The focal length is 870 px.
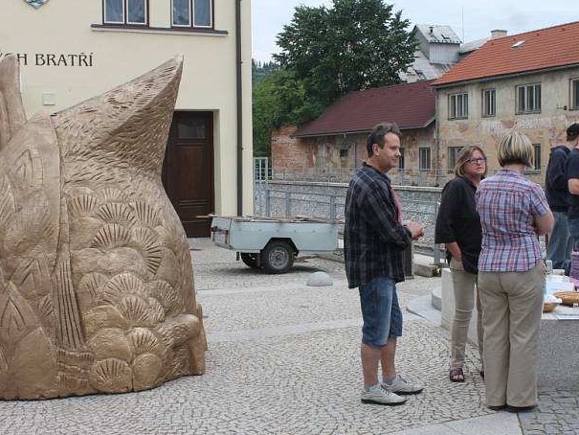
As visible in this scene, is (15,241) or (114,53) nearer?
(15,241)

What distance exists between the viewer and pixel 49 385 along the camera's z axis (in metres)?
6.19

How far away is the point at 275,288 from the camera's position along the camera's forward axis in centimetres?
1238

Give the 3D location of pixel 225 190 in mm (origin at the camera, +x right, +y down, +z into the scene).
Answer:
(-1389, -591, 18811)

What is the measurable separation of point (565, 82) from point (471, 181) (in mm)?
32570

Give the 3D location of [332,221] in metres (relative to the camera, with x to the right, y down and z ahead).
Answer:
(0.71, 0.07, 14.32)

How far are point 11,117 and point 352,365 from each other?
3395 millimetres

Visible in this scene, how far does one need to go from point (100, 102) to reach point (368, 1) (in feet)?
190

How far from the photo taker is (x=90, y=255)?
20.6 feet

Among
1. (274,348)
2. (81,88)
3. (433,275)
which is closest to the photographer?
(274,348)

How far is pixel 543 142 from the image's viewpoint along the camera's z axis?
38.3 m

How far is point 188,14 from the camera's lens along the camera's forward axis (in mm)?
18308

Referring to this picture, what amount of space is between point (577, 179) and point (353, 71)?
54104 millimetres

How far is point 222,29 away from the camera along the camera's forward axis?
18.5 m

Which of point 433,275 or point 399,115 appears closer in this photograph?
point 433,275

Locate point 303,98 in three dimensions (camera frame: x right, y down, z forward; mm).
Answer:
(1024, -8492, 61891)

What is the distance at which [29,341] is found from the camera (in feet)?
20.0

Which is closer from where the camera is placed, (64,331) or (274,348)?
(64,331)

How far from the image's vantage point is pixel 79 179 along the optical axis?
252 inches

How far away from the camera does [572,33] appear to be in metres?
38.7

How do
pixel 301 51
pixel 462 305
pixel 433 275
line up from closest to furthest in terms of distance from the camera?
pixel 462 305
pixel 433 275
pixel 301 51

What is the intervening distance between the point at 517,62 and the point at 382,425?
37.0 meters

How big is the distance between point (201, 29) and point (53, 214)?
42.0 feet
